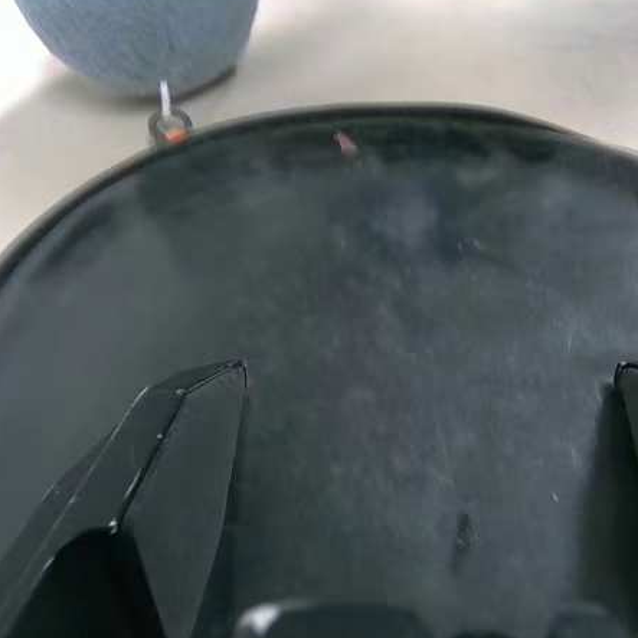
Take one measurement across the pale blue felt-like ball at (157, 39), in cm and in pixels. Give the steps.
True size: about 6.0 cm
Opposite edges: (42, 39), (246, 39)
Apparent size = 246 - 42 = 204 px
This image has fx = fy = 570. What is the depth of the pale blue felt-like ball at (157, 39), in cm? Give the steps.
Distance = focal length * true size / apparent size = 570 * 6.0 / 204 = 16.8 cm
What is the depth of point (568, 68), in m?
0.185
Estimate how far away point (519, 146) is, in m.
0.135
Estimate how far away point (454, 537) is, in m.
0.093
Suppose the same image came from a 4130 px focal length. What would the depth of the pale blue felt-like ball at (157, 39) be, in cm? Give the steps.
Distance = focal length * true size / apparent size = 4130 * 6.0 / 204 = 121.5 cm
